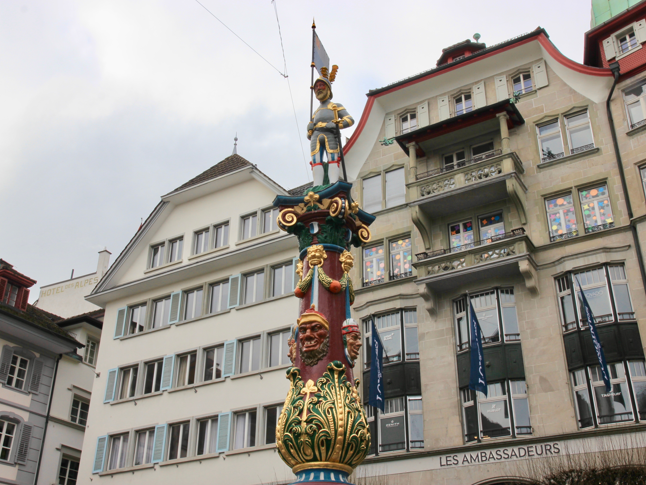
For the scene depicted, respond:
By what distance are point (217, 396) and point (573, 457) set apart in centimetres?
1344

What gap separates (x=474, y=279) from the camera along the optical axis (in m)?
24.1

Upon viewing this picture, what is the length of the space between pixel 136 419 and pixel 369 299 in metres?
10.8

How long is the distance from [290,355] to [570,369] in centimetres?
1199

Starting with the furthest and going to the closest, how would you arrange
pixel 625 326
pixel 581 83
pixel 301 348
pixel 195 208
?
pixel 195 208 → pixel 581 83 → pixel 625 326 → pixel 301 348

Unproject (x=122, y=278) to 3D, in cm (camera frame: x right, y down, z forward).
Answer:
(-919, 164, 3347)

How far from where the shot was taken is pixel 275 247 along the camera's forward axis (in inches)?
1134

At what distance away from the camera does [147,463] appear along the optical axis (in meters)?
27.7

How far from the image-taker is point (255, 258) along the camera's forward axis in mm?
29592

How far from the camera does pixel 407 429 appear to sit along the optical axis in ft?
75.5

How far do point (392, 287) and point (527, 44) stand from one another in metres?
10.4

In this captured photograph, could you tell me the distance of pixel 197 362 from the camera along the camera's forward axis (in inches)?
1128

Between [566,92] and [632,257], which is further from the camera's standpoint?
[566,92]

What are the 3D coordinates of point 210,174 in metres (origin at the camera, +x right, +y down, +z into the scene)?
(-5.21, -3.15, 33.93)

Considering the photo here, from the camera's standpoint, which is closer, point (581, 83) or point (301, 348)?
point (301, 348)

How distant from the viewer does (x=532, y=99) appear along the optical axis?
87.9ft

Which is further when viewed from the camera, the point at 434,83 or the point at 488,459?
the point at 434,83

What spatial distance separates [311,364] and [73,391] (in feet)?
84.3

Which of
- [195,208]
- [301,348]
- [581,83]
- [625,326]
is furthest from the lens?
[195,208]

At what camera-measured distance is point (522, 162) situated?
25.8m

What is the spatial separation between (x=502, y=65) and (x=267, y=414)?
15694mm

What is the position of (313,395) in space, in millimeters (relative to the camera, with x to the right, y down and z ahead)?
(-141, 2301, 11041)

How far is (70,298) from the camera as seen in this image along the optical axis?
45362 mm
